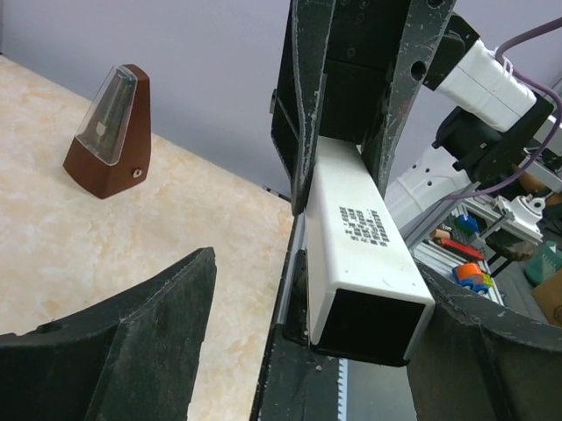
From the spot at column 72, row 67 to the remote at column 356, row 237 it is 0.893 m.
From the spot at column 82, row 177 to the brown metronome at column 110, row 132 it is 0.094 m.
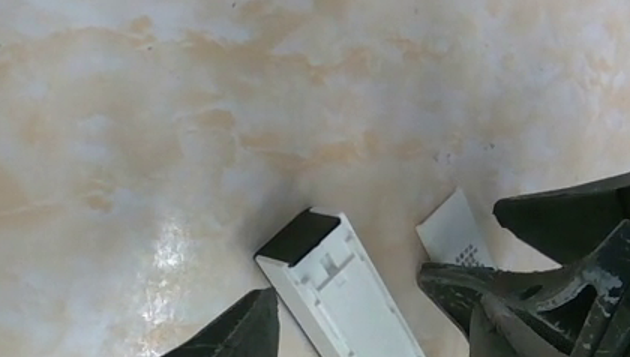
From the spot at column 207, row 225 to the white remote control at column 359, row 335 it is 0.064 m.
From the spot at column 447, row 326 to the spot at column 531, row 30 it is 0.142 m.
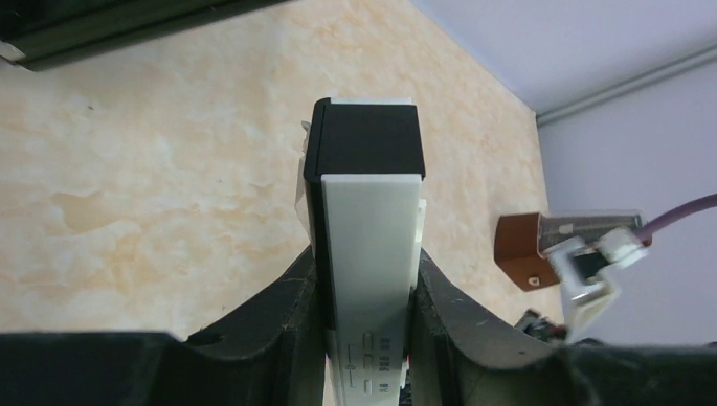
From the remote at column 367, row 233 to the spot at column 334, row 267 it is 0.013 m.
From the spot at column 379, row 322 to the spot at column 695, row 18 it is 0.925 m.
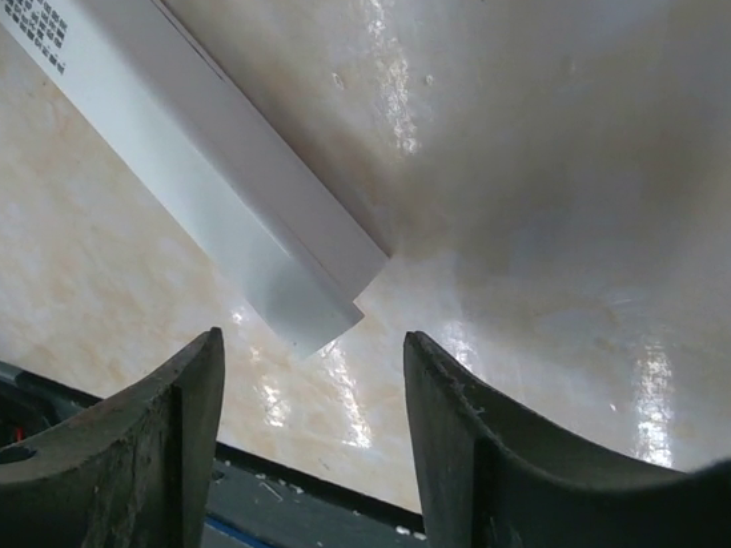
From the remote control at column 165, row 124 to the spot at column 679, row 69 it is 0.108 m.
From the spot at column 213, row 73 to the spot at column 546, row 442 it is 0.120 m.
